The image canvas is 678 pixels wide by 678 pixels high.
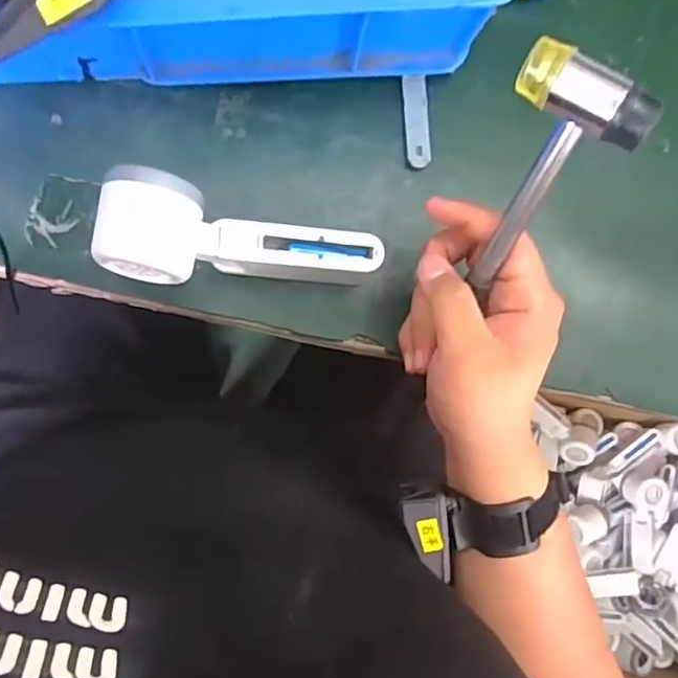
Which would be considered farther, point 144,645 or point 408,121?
point 408,121

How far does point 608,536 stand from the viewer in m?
1.024

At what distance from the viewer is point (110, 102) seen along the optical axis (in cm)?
41.6

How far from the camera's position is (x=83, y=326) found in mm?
530

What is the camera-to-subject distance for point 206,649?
0.235 metres

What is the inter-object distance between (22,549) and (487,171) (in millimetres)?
344

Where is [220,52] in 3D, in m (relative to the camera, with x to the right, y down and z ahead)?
(-0.072, -0.167, 0.390)

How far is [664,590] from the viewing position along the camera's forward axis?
0.998 metres

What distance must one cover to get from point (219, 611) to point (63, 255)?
0.256m

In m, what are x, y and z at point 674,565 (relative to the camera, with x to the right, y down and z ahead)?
(0.568, 0.389, 1.017)

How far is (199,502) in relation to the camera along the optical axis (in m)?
0.334

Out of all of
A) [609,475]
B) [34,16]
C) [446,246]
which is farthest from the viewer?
[609,475]

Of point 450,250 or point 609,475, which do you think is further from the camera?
point 609,475

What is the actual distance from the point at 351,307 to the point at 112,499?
190mm

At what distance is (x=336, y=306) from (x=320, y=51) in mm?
153

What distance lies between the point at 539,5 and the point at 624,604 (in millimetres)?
915

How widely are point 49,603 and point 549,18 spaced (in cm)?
46.3

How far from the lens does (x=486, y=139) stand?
421 mm

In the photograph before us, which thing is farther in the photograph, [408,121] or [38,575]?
[408,121]

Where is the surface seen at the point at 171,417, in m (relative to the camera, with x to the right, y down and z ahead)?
(-0.128, 0.062, 0.460)

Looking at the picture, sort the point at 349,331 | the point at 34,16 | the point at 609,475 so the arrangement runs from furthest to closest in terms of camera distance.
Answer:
1. the point at 609,475
2. the point at 349,331
3. the point at 34,16

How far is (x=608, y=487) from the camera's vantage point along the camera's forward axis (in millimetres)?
1063

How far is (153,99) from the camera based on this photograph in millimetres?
418
